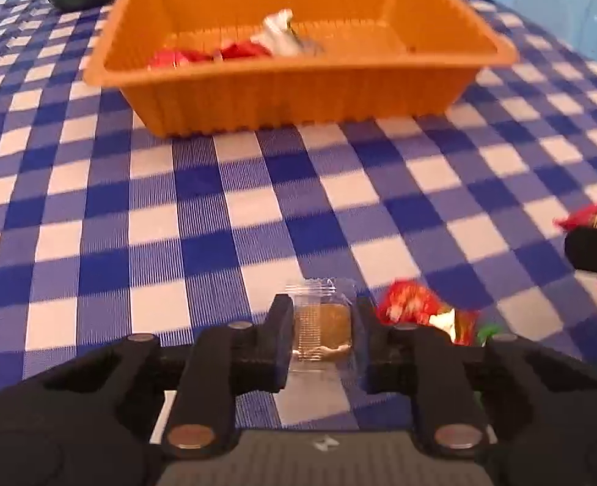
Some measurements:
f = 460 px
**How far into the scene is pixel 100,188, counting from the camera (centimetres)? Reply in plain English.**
25.6 cm, roughly.

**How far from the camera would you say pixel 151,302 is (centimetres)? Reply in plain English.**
Close to 20.6 cm.

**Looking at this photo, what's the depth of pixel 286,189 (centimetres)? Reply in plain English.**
I'd say 25.8 cm.

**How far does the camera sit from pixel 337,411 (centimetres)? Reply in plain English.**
It's 17.3 cm away.

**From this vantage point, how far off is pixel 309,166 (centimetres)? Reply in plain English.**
Close to 27.1 cm.

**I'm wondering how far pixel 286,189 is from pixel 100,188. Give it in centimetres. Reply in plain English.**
They're about 11.3 cm apart.

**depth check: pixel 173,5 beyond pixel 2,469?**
yes

